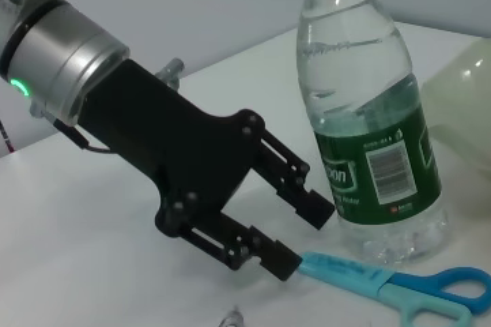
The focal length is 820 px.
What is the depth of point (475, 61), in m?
0.551
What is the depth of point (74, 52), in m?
0.418
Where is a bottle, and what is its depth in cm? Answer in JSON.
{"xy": [359, 91], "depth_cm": 40.1}
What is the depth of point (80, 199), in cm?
66.7
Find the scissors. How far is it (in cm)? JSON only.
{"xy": [411, 293], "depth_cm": 41.2}
